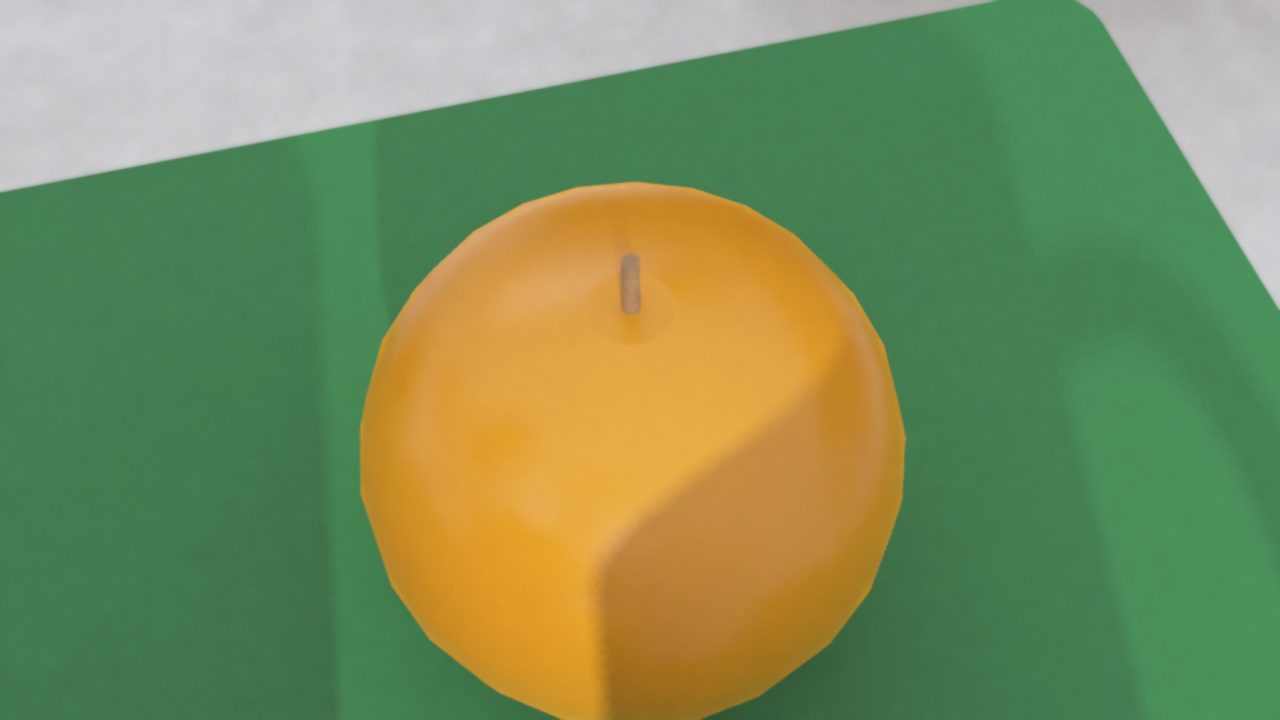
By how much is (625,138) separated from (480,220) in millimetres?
37

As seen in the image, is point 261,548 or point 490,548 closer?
point 490,548

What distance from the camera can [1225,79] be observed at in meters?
1.54

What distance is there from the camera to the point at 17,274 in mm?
295

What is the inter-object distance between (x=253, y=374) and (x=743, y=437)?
126 millimetres

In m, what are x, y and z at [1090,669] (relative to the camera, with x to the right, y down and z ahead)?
(0.076, 0.052, 0.249)

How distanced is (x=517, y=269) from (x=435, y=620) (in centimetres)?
5.1

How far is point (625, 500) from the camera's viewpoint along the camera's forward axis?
0.617 ft

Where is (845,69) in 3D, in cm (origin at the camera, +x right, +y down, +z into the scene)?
(4.6, -6.4, 32.6)

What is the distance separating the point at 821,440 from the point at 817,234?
0.364 ft

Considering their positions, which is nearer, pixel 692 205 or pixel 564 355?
pixel 564 355

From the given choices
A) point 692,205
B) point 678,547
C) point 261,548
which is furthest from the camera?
point 261,548

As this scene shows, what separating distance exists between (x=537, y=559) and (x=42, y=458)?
12.7cm

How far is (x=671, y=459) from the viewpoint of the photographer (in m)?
0.19

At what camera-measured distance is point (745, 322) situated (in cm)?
19.8

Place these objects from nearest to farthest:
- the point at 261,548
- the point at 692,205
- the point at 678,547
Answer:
the point at 678,547, the point at 692,205, the point at 261,548

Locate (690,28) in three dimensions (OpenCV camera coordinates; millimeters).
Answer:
(54, -357, 1585)

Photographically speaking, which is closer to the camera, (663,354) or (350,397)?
(663,354)

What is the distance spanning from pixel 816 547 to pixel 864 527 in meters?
0.01

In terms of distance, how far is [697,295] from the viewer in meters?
0.20

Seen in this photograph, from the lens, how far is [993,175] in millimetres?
309

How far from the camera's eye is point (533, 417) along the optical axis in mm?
191

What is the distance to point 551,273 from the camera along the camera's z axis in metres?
0.20
